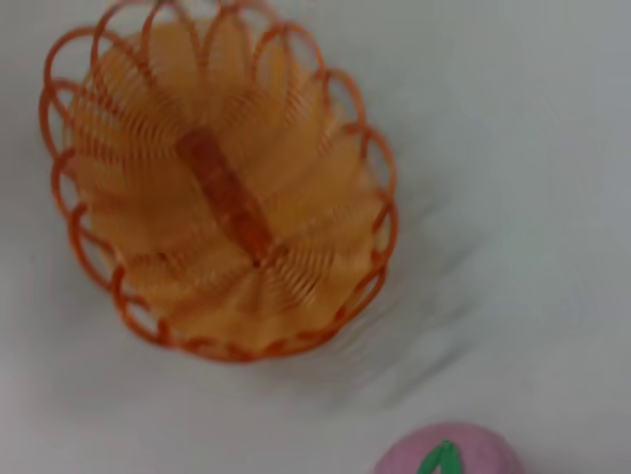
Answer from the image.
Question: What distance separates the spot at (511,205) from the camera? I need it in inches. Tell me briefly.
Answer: The camera is separated from the spot at (511,205) by 10.6 in.

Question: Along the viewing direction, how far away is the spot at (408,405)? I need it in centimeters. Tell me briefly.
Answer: Relative to the camera, the spot at (408,405) sits at a depth of 23.8 cm.

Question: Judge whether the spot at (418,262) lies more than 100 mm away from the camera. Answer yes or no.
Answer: yes

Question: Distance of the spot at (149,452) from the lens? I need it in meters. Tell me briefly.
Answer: Relative to the camera, the spot at (149,452) sits at a depth of 0.236 m.

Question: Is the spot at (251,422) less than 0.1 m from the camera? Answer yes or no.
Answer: no

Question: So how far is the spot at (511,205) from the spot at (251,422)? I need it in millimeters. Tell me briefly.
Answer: The spot at (251,422) lies at a distance from the spot at (511,205) of about 146 mm.

